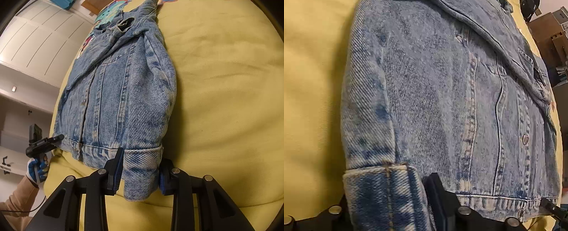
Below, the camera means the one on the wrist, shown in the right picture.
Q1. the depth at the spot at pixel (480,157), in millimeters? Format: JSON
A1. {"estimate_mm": 165}

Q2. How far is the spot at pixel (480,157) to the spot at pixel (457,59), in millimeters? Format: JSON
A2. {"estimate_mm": 109}

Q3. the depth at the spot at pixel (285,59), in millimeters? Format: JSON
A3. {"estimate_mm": 82}

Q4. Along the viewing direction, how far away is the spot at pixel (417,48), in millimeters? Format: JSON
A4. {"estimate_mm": 155}

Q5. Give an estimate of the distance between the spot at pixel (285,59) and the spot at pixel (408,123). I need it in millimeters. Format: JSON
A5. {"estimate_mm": 102}

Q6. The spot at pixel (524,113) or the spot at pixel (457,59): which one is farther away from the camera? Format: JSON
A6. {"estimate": "spot at pixel (524,113)"}

